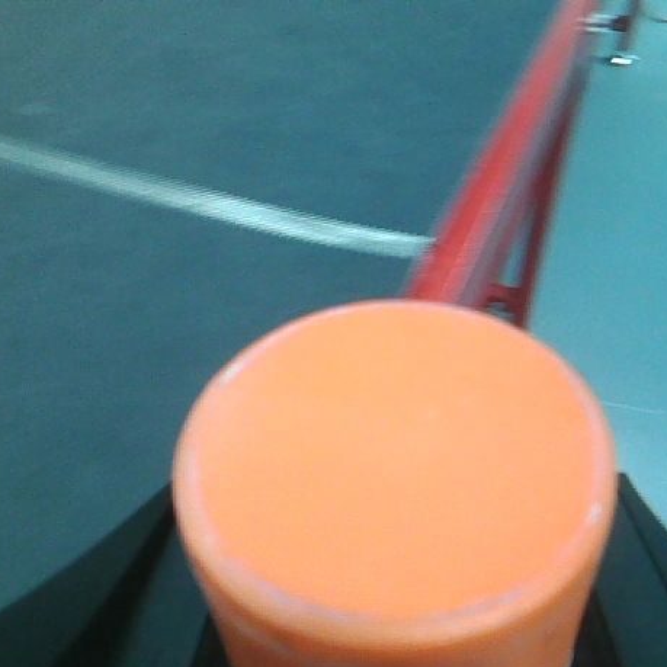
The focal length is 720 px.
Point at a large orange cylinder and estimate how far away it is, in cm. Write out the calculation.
Position in the image: (394, 465)
Edges: (173, 498), (615, 498)
Size in the image = 615 - 173 = 442 px
True size: about 4.8 cm
Distance = focal length * true size / size in the image = 720 * 4.8 / 442 = 7.8 cm
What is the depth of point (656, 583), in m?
0.085
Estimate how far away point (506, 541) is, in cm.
7.4
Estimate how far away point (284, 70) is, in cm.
75.2
